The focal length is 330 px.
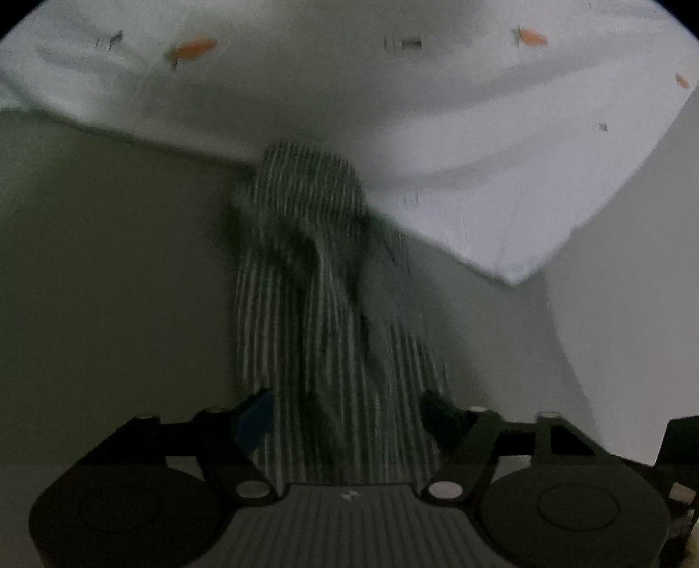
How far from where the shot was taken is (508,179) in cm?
52.0

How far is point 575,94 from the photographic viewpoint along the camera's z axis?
1.250 feet

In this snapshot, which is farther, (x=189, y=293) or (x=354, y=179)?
(x=354, y=179)

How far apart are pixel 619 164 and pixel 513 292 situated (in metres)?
0.418

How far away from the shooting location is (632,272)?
607 mm

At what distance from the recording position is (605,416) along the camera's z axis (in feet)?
2.069

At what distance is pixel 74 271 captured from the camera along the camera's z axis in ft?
0.707

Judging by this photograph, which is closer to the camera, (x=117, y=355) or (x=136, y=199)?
(x=117, y=355)

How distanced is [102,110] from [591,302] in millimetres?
1062

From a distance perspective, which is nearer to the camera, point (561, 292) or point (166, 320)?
point (166, 320)

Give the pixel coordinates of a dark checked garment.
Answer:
[323,315]

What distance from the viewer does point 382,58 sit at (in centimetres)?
32.8

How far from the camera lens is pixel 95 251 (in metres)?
0.239

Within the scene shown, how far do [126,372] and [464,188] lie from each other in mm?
548

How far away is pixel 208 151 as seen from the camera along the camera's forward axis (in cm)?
38.9

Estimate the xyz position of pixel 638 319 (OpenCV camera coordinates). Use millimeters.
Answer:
(694, 11, 589)

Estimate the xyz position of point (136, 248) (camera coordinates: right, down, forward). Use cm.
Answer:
(-20.8, -6.4, 26.8)

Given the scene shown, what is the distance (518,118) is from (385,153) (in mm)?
234
